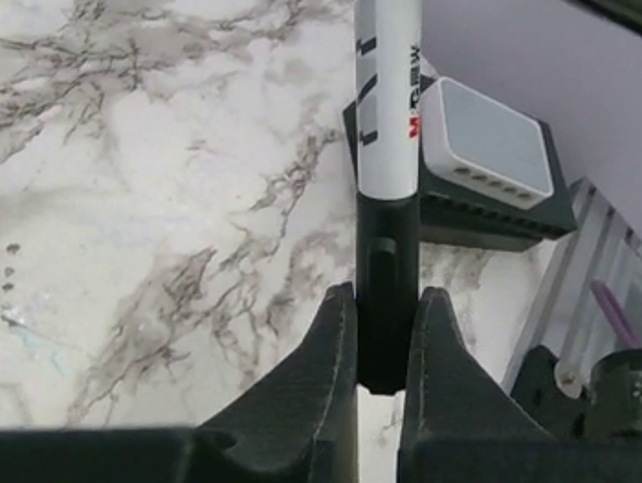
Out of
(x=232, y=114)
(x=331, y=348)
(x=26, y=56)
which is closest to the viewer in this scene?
(x=331, y=348)

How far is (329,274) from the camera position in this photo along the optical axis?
454mm

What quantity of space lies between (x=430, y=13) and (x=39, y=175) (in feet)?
1.25

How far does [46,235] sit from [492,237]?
11.87 inches

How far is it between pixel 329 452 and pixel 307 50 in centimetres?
48.5

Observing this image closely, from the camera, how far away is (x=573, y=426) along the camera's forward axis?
19.50 inches

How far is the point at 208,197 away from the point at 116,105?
0.07m

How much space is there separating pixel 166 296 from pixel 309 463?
1.089ft

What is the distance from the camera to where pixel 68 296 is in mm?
361

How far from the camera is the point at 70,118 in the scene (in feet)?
1.31

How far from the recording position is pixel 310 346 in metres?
0.11

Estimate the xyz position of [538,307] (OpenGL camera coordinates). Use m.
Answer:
(0.171, -0.052, -0.552)

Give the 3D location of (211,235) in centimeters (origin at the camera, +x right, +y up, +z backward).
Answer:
(-6.0, 0.3, -41.9)

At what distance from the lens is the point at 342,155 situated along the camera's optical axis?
503mm

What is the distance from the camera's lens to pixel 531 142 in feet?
1.68

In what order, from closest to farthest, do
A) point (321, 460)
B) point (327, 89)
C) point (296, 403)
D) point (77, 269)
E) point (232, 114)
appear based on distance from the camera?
point (321, 460) < point (296, 403) < point (77, 269) < point (232, 114) < point (327, 89)

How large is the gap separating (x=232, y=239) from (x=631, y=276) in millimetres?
412

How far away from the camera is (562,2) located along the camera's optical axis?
564mm

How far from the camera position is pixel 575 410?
20.10 inches

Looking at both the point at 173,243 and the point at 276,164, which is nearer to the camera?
the point at 173,243

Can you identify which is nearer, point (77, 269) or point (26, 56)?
point (77, 269)

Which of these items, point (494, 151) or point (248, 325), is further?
point (494, 151)

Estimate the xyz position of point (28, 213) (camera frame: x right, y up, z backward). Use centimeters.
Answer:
(-13.9, 1.4, -36.7)
